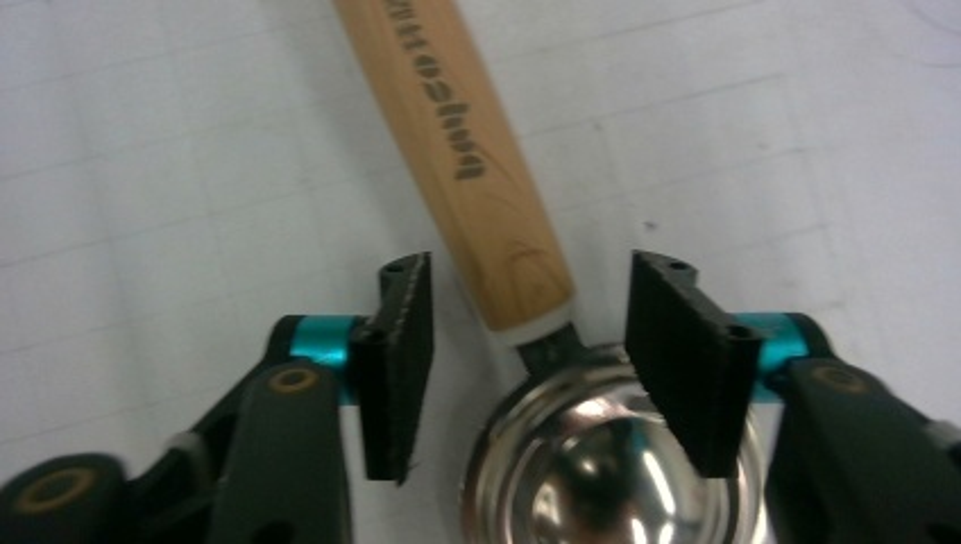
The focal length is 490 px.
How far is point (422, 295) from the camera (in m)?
0.092
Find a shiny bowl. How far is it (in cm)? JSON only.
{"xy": [581, 477], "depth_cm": 11.0}
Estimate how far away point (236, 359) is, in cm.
11.3
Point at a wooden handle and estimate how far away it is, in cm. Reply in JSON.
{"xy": [429, 80], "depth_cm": 9.4}
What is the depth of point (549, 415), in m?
0.107
